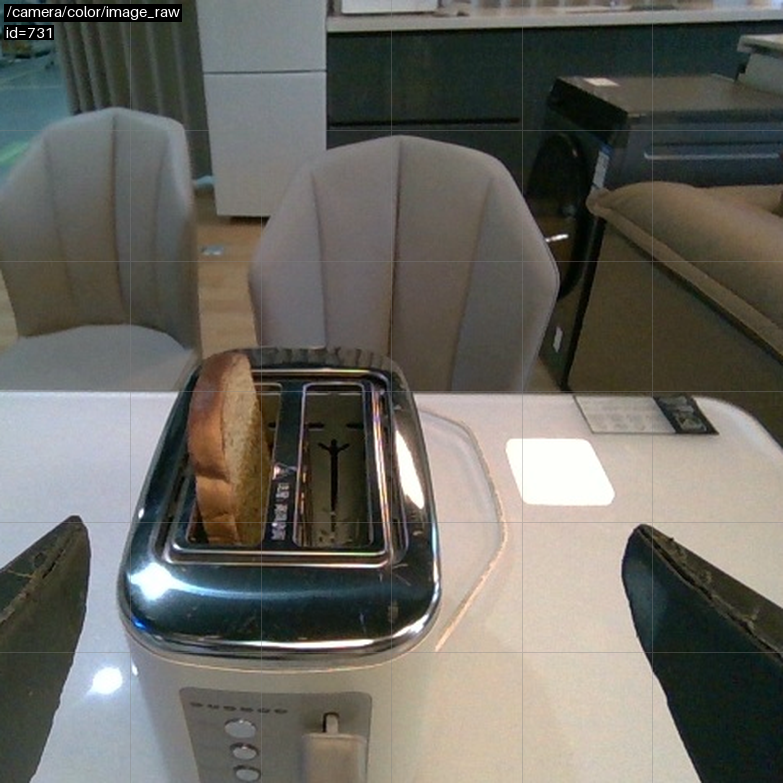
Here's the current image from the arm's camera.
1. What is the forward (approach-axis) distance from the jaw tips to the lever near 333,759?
Approx. 10.2 cm
